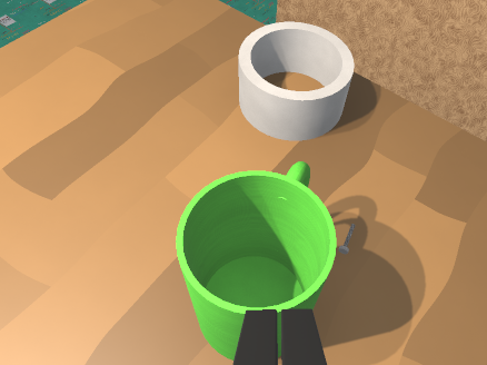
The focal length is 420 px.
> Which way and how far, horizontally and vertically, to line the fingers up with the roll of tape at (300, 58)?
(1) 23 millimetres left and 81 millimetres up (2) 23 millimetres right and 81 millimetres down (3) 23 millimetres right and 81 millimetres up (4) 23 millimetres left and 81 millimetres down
(3)
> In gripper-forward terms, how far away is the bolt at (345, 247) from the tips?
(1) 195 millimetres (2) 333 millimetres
(1)
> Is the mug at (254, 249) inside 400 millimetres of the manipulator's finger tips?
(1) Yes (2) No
(1)
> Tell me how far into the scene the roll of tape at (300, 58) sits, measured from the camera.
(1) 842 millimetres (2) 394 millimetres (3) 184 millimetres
(2)
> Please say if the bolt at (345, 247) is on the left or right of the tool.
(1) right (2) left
(1)
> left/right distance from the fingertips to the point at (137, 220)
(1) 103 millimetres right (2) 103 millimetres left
(2)
